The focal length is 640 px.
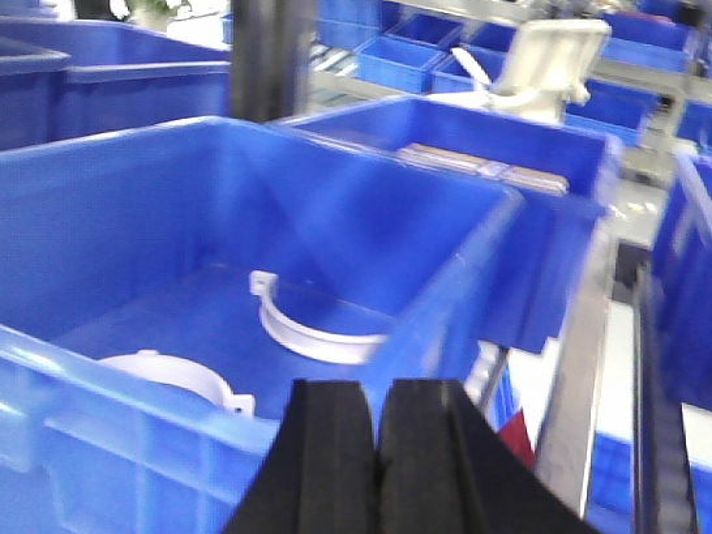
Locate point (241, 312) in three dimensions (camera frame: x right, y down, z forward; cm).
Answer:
(-11.0, 4.4, 62.1)

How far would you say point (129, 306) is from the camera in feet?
1.958

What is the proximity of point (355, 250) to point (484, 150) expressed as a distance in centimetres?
47.9

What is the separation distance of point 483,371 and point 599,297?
0.699 feet

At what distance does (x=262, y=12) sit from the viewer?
874 mm

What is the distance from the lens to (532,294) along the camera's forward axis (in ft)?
2.024

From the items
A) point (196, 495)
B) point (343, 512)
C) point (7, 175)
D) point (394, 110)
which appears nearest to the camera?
point (343, 512)

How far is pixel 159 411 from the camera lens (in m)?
0.220

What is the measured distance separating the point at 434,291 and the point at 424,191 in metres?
0.267

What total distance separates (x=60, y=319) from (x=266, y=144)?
9.93 inches

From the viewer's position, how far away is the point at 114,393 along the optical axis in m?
0.225

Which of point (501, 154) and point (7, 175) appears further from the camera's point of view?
point (501, 154)

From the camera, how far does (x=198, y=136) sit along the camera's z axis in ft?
2.055

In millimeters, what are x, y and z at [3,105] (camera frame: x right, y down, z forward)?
(-370, -170, 685)

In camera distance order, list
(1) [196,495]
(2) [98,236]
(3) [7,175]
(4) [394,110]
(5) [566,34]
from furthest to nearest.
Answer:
1. (5) [566,34]
2. (4) [394,110]
3. (2) [98,236]
4. (3) [7,175]
5. (1) [196,495]

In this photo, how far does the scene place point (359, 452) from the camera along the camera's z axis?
9.7 centimetres

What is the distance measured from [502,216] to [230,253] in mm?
330

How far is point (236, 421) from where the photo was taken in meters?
0.220

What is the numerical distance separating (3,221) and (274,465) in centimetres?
43.0

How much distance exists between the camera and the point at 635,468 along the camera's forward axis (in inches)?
21.68

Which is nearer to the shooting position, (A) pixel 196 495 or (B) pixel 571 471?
(A) pixel 196 495

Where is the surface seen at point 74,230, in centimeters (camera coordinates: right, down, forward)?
(-22.1, -2.9, 51.2)

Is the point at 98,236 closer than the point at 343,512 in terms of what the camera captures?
No
